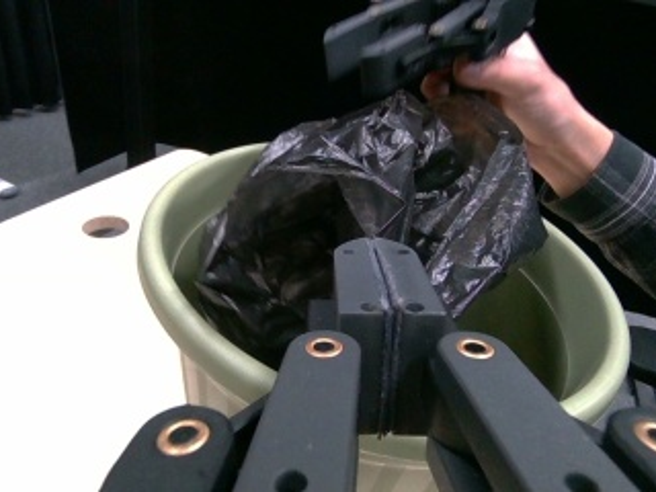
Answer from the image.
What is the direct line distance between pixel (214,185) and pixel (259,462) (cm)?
20.6

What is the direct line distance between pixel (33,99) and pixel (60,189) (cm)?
91.5

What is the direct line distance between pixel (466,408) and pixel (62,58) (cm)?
161.3

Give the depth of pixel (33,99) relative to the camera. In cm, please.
225.5

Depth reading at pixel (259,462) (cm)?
5.0

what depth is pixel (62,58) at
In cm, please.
132.3

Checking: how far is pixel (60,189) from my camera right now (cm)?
168.9

